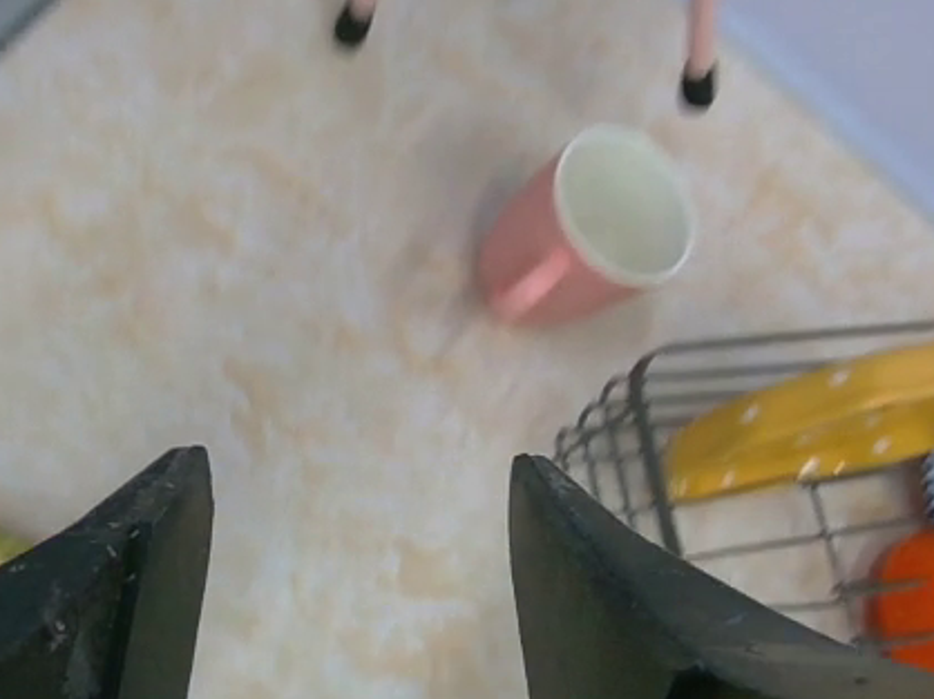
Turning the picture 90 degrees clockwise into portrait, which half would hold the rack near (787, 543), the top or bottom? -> Bottom.
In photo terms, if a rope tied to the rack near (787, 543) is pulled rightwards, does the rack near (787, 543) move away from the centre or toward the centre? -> Away from the centre.
